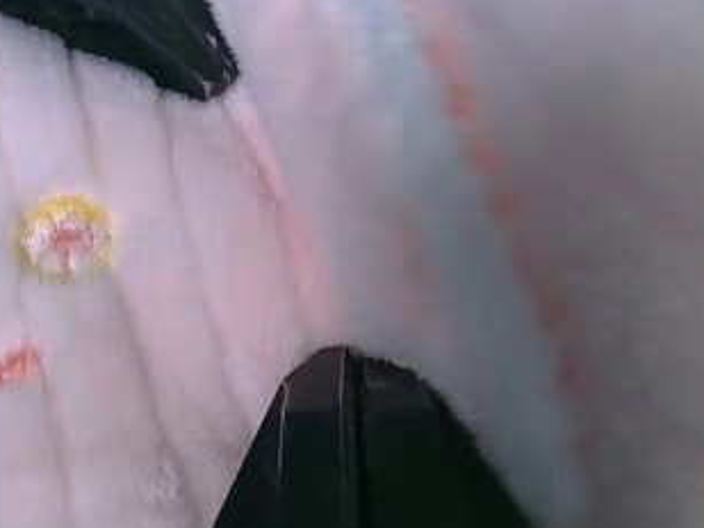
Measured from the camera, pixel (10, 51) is 158 mm away.
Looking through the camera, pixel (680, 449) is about 109 mm away.
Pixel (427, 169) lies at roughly 127 mm from the camera.
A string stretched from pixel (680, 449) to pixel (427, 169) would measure 48 mm.
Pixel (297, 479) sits 94 mm from the camera.
